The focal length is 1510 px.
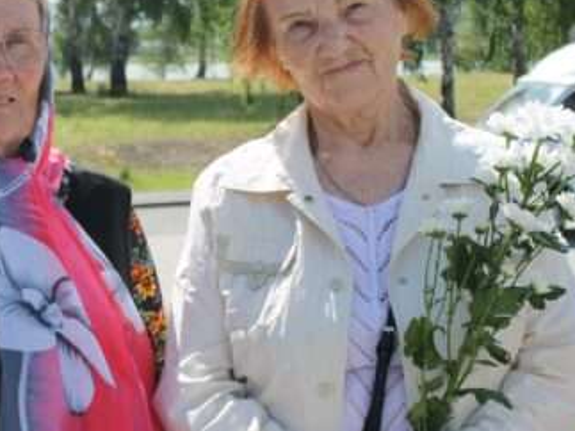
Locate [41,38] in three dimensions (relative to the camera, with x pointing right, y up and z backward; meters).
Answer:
(-0.50, 0.36, -3.06)

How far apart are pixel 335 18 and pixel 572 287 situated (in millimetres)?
685

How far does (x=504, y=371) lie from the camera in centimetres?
291

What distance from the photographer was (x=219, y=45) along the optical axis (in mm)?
23060

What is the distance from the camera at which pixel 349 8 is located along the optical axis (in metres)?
2.93

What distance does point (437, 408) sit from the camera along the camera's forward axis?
2.74 meters

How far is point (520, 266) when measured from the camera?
2803 millimetres

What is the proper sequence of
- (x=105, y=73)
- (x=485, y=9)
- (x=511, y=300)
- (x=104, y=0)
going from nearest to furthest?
(x=511, y=300) → (x=485, y=9) → (x=104, y=0) → (x=105, y=73)

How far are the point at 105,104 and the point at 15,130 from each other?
39.4 meters

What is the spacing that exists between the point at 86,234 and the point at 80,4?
38.5 metres

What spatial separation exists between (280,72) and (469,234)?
59cm

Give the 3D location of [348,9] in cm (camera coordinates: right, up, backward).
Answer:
(12, 40, -293)

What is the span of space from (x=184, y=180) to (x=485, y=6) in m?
6.28

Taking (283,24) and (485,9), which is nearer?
(283,24)

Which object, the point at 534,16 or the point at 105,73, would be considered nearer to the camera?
the point at 534,16

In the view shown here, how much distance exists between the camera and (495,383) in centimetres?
289

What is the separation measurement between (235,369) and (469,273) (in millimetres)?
491

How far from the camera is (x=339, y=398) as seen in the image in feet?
9.17

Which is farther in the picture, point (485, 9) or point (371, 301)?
point (485, 9)

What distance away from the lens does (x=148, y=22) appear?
144 feet

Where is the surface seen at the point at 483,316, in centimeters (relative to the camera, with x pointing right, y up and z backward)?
(35, -18, -272)

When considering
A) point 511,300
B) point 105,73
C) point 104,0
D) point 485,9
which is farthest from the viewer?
point 105,73

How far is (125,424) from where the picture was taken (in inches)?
117
